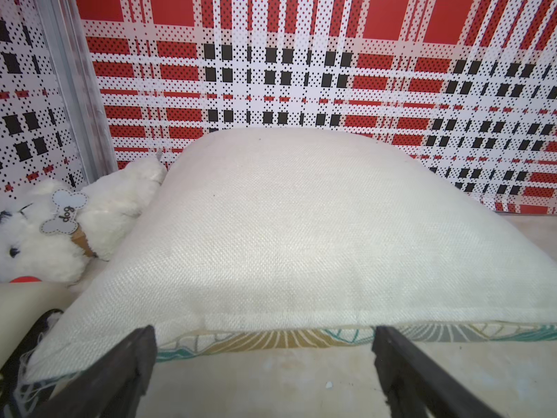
[INFO] the spot at <246, 288> depth estimate: 16 centimetres
[INFO] depth to the spot at <177, 150>: 48 centimetres
[INFO] real distance the spot at <134, 402> to the spot at <177, 150>: 47 centimetres
[INFO] depth at the spot at <303, 224>: 17 centimetres
[INFO] the spot at <351, 324> distance to camera: 18 centimetres
[INFO] Distance (the spot at <351, 324>, the spot at <95, 145>): 49 centimetres
